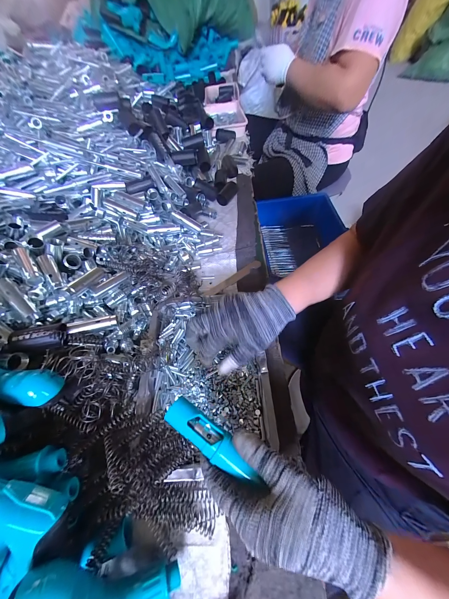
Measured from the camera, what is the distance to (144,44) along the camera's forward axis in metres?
1.181

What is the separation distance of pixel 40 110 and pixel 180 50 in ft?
3.470

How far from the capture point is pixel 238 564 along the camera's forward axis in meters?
0.238

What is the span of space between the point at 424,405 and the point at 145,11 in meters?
1.910

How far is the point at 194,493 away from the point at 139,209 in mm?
504

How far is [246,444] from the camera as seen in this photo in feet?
0.680

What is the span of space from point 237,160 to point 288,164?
0.310m

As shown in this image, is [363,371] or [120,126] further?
[120,126]

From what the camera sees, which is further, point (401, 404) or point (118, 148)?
point (118, 148)

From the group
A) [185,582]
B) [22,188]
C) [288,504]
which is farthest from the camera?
[22,188]

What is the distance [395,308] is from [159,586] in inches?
14.19

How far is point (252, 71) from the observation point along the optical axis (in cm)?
128.4

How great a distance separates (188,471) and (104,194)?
55.0 cm

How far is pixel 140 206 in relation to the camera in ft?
1.544

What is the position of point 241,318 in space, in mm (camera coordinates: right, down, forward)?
(21, 23, 274)

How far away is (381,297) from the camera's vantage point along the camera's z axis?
0.804ft

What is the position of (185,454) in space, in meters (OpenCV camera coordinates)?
(-0.047, 0.187, 0.263)

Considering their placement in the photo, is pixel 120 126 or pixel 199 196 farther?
pixel 120 126

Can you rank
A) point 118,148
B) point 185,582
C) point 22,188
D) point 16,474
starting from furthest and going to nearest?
point 118,148 → point 22,188 → point 185,582 → point 16,474

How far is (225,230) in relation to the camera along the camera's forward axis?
52.0cm

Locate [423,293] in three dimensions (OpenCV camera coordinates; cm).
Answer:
(18.7, -0.6, 20.5)

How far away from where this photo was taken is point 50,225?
41.0 centimetres

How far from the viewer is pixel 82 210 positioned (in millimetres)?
456
